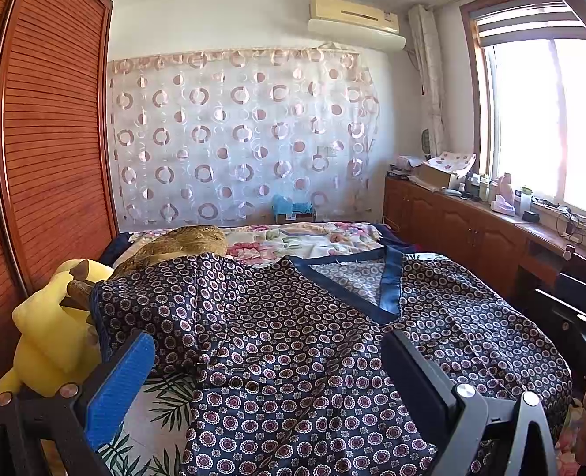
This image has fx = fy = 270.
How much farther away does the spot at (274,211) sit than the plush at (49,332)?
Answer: 184 centimetres
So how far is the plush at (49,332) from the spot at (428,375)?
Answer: 57 centimetres
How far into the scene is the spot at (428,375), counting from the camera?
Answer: 7 centimetres
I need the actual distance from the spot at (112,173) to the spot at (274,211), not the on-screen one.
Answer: 141 centimetres
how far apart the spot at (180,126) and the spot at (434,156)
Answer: 204 centimetres
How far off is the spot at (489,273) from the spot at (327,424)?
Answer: 148 centimetres
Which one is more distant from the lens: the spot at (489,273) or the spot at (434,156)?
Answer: The spot at (434,156)
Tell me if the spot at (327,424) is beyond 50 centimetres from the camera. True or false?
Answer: False
